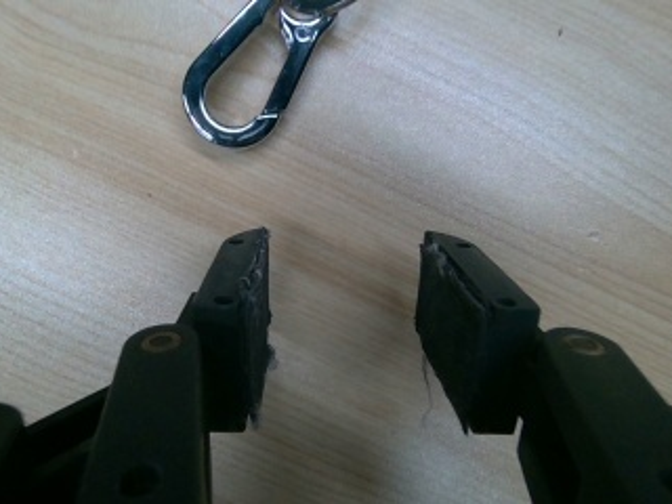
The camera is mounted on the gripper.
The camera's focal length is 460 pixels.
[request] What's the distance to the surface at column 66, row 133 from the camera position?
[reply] About 4 inches
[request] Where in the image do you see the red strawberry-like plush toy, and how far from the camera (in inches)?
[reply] Not in this picture
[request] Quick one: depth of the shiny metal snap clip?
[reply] About 4 inches
